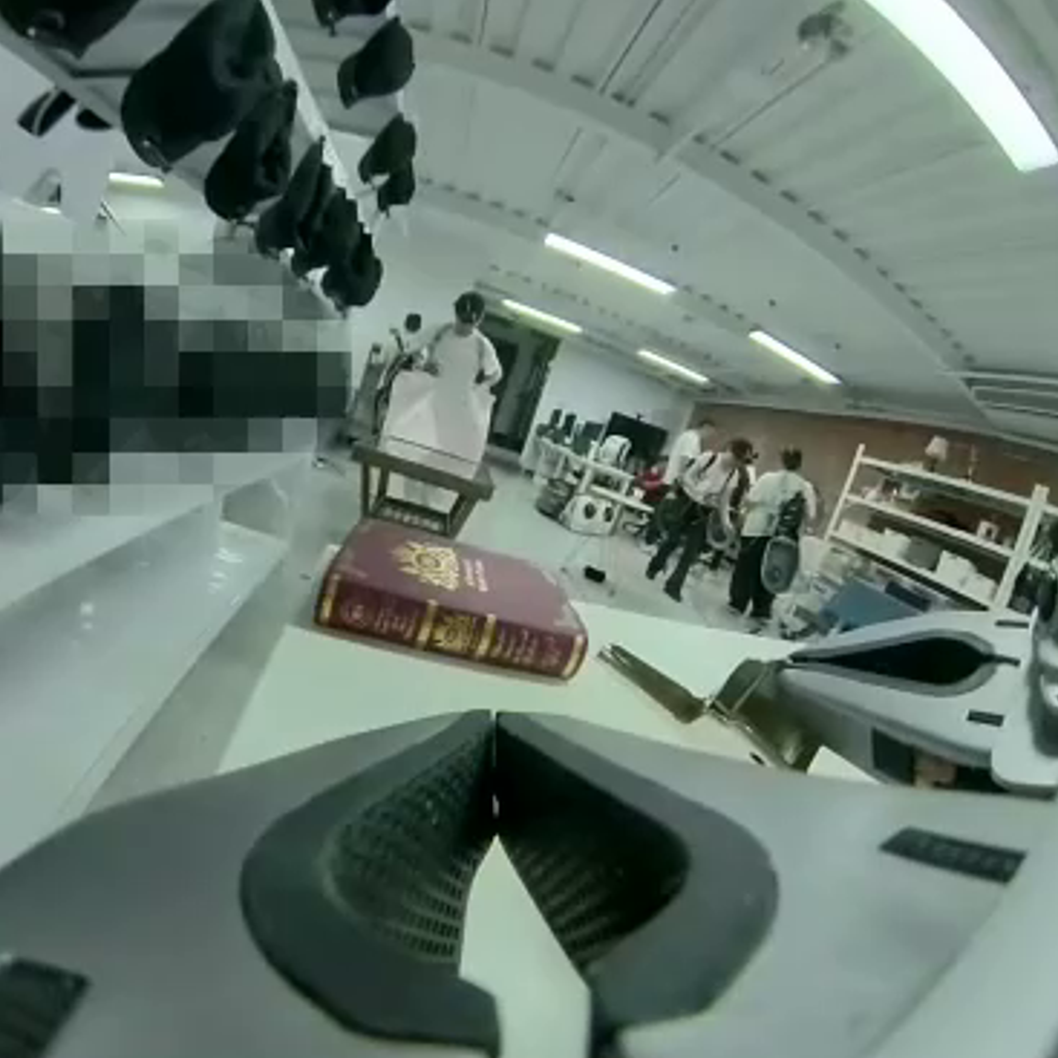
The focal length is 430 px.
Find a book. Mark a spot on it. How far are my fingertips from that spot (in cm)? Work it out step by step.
Where the fingertips would meet: pixel (522, 699), depth ~ 11.0 cm
Book: pixel (396, 586), depth ~ 33.1 cm
Ahead = object depth - fingertip depth = 33.1 - 11.0 = 22.1 cm
Right of the fingertips ~ -8.3 cm
Down from the fingertips ~ 1.5 cm
Straight-line distance = sqrt(ahead**2 + right**2 + down**2) = sqrt(22.1**2 + (-8.3)**2 + 1.5**2) = 23.7 cm
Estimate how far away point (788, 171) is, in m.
1.905
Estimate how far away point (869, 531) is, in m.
3.535
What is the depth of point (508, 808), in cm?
9.6
